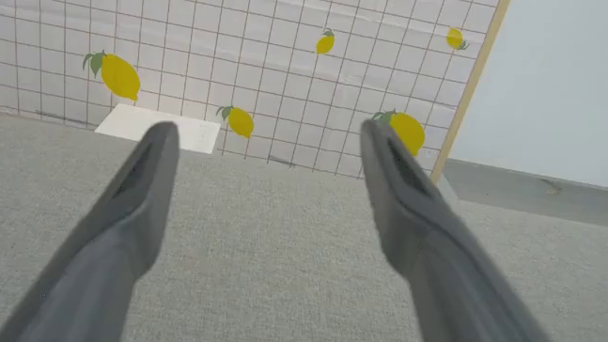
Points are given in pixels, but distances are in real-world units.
How much distance lies between the point at 204,126 and the point at 294,177, point to point? Reply in plain English. -> Measured point to point, the point at 204,126 and the point at 294,177 are 53.9 centimetres apart.
depth from camera for the point at 425,301
Reply in plain English. -> From the viewpoint of this photo, the point at 425,301 is 9.6 centimetres away.
What depth does the camera see the point at 464,91 at? Reply in plain English. -> The depth of the point at 464,91 is 94.0 centimetres.
Depth check: which is nearer the camera, the point at 204,126 or the point at 499,219? Reply in plain English. -> From the camera's viewpoint, the closer of the point at 204,126 and the point at 499,219 is the point at 499,219.
